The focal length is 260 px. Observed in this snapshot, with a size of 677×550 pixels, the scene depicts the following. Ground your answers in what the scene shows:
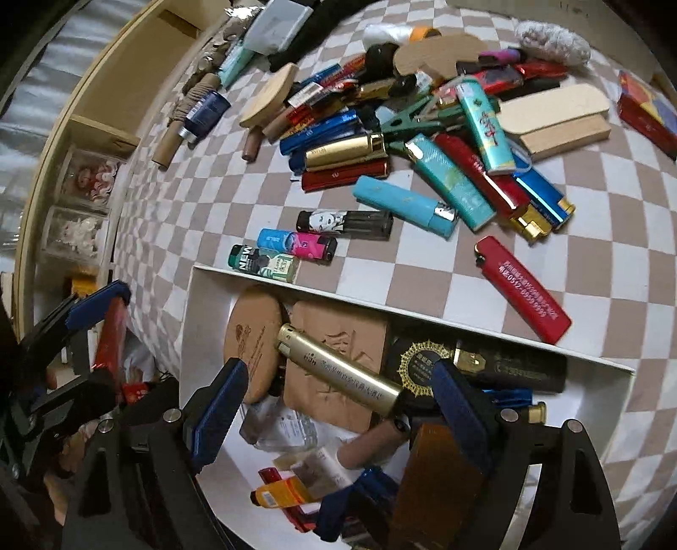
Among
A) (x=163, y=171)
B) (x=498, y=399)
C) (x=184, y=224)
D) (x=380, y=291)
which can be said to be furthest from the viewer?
(x=163, y=171)

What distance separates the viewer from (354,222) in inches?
7.17

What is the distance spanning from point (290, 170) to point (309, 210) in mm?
51

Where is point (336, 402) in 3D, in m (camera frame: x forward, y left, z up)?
(0.145, 0.003, -0.066)

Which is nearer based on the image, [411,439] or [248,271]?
[411,439]

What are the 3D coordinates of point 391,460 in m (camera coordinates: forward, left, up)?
(0.132, -0.030, -0.102)

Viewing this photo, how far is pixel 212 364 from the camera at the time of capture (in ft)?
0.762

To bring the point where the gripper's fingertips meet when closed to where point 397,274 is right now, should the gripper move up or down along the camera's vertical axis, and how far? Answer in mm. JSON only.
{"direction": "up", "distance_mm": 47}

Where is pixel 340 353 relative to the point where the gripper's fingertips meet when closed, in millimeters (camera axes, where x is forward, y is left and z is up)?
(19, 2, 1)

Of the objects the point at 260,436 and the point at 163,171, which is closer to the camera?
the point at 260,436

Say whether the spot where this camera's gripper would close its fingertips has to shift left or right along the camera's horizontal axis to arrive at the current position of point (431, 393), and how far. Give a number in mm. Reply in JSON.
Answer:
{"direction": "right", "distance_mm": 46}

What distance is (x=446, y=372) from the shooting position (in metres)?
0.098

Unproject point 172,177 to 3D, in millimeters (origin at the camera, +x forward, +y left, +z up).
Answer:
(341, 282, 192)

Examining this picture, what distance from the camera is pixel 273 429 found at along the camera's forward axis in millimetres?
196

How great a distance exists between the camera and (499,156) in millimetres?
122

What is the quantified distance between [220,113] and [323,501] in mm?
502

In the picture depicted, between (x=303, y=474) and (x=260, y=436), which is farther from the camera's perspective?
(x=260, y=436)

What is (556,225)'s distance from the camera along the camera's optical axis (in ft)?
0.388

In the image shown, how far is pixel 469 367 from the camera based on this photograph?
0.120 meters

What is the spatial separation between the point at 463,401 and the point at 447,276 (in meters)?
0.093

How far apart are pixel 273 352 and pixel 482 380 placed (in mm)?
127

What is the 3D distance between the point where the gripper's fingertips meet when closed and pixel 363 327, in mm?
24

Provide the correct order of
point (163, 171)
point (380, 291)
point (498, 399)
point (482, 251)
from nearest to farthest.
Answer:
point (498, 399) < point (482, 251) < point (380, 291) < point (163, 171)

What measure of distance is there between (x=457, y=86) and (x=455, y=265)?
0.427 ft

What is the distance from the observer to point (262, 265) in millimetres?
216

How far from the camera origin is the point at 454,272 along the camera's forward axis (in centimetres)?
15.4

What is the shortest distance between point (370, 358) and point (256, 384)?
0.275ft
